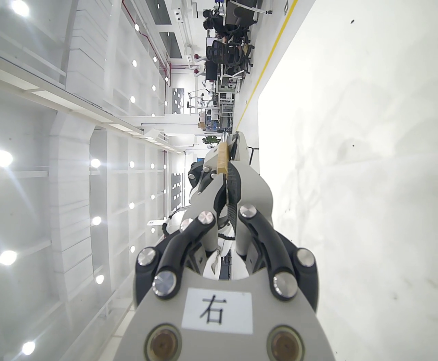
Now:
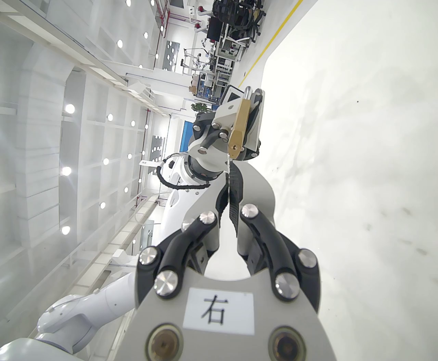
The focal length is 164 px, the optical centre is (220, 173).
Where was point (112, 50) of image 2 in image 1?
[127, 106]
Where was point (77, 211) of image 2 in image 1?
[109, 258]
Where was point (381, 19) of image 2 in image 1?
[356, 57]
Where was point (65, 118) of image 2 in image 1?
[92, 172]
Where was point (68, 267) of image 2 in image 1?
[105, 317]
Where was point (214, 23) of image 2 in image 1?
[209, 66]
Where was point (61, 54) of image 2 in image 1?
[83, 118]
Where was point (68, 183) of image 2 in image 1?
[99, 232]
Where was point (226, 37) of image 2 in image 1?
[223, 75]
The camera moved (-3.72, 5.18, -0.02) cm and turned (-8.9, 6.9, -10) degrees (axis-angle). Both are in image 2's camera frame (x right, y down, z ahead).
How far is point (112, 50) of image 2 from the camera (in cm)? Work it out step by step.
In image 1: (127, 106)
Lens distortion: too large to triangulate
Estimated depth: about 417.0 cm
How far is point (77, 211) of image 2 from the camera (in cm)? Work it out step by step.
In image 1: (109, 258)
Lens distortion: too large to triangulate
Estimated depth: about 383.0 cm
